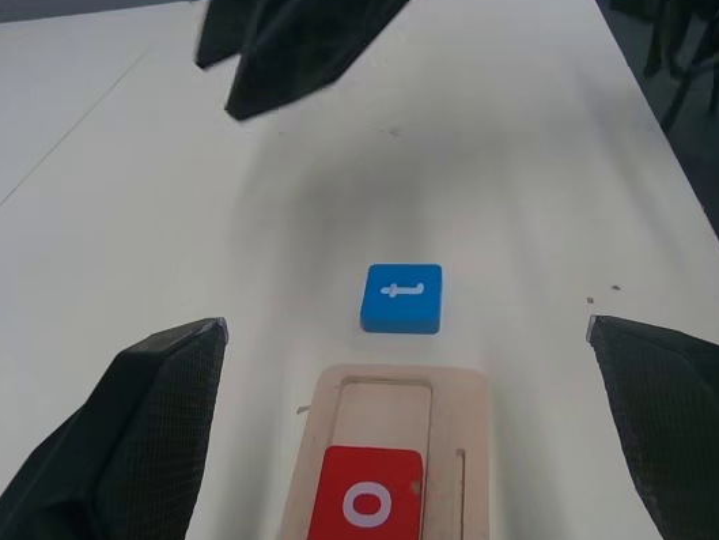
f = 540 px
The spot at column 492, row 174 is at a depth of 287 millimeters.
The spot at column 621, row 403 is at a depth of 91 millimeters.
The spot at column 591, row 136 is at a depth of 302 millimeters.
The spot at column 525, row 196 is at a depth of 270 millimeters.
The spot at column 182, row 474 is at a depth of 79 millimeters.
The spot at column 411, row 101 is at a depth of 358 millimeters.
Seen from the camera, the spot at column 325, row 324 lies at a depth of 223 millimeters.
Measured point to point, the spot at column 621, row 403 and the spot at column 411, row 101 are 300 millimeters apart.
